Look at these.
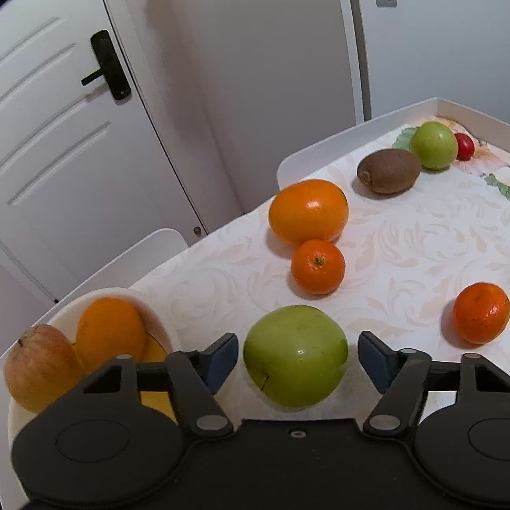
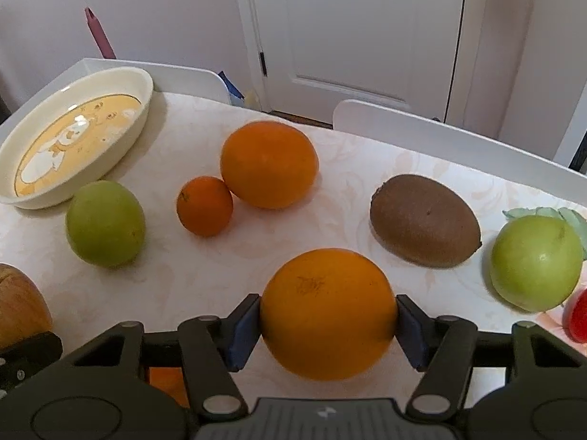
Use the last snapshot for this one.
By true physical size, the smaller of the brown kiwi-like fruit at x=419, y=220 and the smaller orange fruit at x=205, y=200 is the smaller orange fruit.
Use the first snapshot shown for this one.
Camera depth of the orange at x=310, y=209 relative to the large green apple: farther.
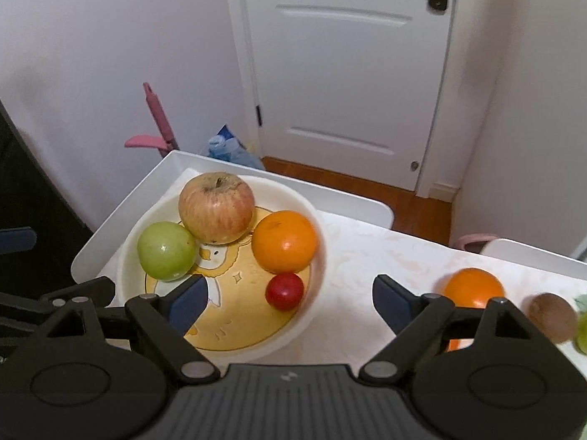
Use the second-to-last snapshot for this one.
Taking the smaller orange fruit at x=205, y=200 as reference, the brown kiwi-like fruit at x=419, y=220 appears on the right side in the photo.
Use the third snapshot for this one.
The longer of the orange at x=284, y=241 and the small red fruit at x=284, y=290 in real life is the orange.
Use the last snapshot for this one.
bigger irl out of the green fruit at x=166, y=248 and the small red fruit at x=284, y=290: the green fruit
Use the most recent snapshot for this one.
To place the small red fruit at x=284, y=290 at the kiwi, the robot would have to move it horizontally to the right in the image.
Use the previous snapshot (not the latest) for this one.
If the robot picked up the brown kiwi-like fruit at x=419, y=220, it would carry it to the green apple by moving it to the right in the frame.
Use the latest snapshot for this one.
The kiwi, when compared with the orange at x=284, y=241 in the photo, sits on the right.
